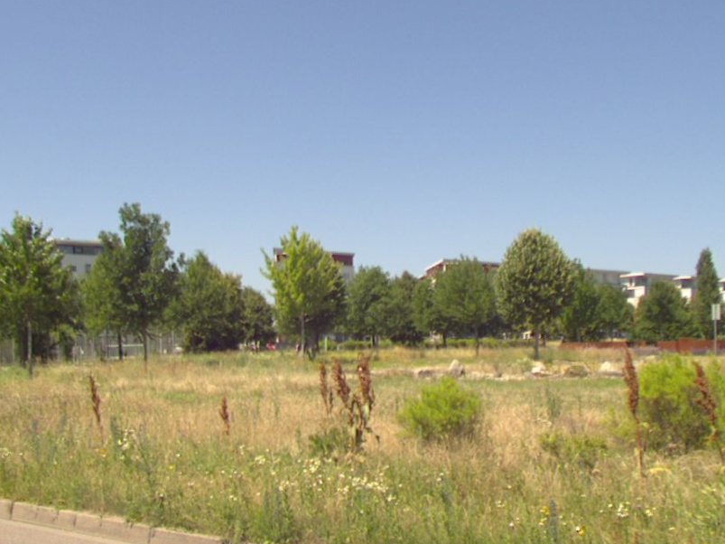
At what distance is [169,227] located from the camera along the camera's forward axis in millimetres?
50786

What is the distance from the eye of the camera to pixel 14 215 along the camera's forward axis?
26963 millimetres

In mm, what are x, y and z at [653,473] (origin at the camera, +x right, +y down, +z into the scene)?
(2676, 1816, 8517)

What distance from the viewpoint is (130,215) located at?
50547mm

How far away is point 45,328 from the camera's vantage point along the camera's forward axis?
60876mm

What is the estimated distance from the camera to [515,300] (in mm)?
56007

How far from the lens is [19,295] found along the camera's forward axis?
82.7 feet

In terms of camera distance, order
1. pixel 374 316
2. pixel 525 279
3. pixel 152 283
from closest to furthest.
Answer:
pixel 152 283
pixel 525 279
pixel 374 316

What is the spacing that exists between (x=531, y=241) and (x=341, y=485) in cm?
4800

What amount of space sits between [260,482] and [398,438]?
9.47 feet

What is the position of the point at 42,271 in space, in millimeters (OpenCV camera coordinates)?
(-9692, -40, 26637)

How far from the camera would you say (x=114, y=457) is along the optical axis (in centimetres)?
1004

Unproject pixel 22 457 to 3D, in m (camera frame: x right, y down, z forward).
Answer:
(-4.07, 2.14, 10.30)

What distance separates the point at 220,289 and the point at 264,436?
66.0m

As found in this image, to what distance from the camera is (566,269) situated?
53.5 m

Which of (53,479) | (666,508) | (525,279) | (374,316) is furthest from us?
(374,316)

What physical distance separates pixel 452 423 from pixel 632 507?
361 centimetres

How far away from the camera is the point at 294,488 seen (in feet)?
26.0

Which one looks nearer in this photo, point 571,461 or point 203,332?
point 571,461

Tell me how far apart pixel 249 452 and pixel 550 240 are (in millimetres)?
46645

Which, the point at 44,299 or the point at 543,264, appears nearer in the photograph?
the point at 44,299

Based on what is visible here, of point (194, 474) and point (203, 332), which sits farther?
point (203, 332)

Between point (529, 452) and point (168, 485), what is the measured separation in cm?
374
